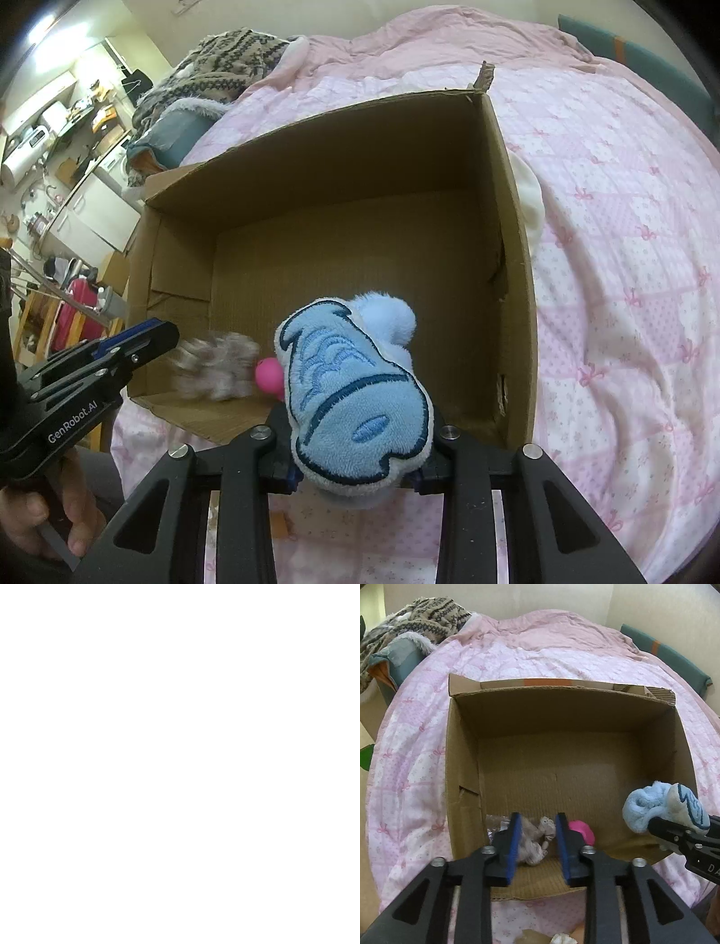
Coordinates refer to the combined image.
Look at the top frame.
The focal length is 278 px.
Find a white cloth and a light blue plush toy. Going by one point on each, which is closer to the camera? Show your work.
White cloth: pixel (531, 198), depth ≈ 20.1 cm
Light blue plush toy: pixel (355, 396), depth ≈ 6.8 cm
Comparison: 6.8 < 20.1
Answer: light blue plush toy
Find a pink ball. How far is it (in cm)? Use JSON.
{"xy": [268, 375], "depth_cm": 19.4}
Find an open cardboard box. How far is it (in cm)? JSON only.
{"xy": [513, 252], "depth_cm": 10.0}
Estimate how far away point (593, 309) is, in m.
0.172
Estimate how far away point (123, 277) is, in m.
1.586
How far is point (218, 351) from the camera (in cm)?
22.3
